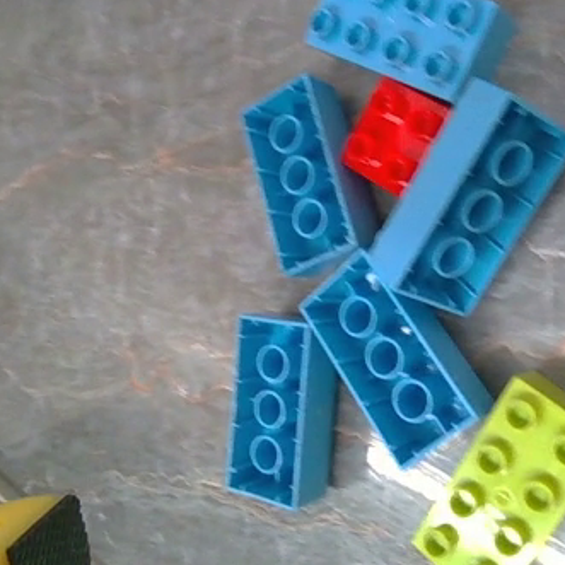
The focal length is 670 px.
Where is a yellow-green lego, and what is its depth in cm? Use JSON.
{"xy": [514, 492], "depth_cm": 19.0}
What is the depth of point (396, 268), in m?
0.195
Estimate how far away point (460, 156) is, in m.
0.187
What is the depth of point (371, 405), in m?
0.212
